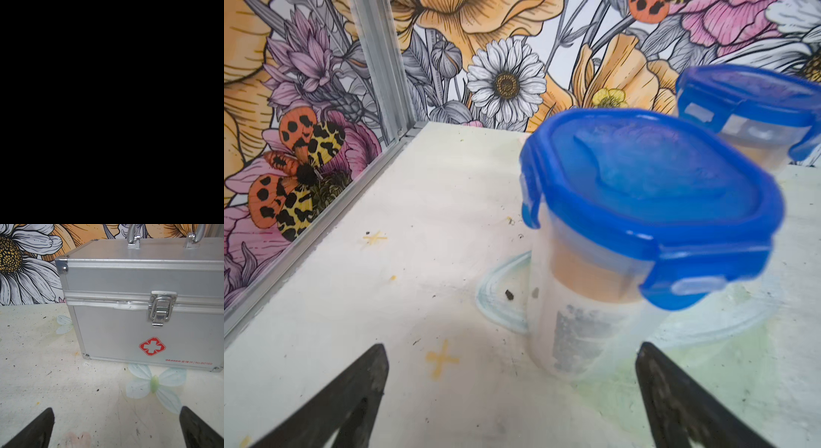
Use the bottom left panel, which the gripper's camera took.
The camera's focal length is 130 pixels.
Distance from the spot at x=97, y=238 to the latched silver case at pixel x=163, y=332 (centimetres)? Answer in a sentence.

Going straight from the latched silver case at pixel x=163, y=332 to the spot at x=97, y=238 covers 31.8 centimetres.

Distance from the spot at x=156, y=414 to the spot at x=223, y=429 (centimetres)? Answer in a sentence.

Going straight from the spot at x=223, y=429 to the spot at x=156, y=414 covers 8.4 centimetres.

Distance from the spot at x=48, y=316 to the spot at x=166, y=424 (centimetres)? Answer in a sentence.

Going straight from the spot at x=166, y=424 to the spot at x=48, y=316 covers 37.2 centimetres.

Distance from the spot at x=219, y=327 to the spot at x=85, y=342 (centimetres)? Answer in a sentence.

Going straight from the spot at x=85, y=342 to the spot at x=219, y=327 covers 18.8 centimetres.

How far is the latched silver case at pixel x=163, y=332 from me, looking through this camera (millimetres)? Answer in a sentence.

In camera coordinates, the latched silver case at pixel x=163, y=332 has a depth of 171 millimetres.

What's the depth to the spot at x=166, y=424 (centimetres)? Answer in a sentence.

The spot at x=166, y=424 sits 16.2 centimetres from the camera.

